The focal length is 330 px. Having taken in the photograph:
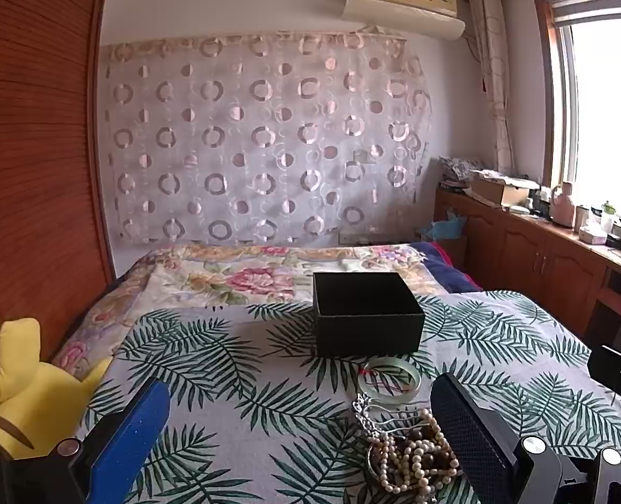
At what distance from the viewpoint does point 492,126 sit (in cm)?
195.3

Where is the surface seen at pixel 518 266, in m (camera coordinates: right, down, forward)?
(1.126, 0.048, 1.497)

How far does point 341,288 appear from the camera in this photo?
468 mm

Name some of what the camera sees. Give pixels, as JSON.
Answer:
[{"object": "bangle", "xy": [390, 377]}, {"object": "yellow plush toy", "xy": [11, 403]}, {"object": "wooden wardrobe", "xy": [27, 139]}]

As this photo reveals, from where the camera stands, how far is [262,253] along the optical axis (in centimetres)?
152.8

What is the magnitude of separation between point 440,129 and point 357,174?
2.490ft

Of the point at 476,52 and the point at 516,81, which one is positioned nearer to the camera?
the point at 516,81

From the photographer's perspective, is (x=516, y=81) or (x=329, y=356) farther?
(x=516, y=81)

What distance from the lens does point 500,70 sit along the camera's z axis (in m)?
1.739

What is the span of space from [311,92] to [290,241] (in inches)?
41.60

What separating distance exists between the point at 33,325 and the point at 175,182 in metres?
1.783

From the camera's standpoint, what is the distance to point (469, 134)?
2214 millimetres

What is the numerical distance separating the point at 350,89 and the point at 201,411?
7.156ft

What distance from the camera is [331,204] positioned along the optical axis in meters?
2.257

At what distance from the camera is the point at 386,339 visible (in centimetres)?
36.4

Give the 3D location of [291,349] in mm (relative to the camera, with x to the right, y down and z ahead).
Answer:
(-23, 120, 384)

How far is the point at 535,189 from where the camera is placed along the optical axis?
1638mm

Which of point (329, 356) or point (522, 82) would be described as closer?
point (329, 356)
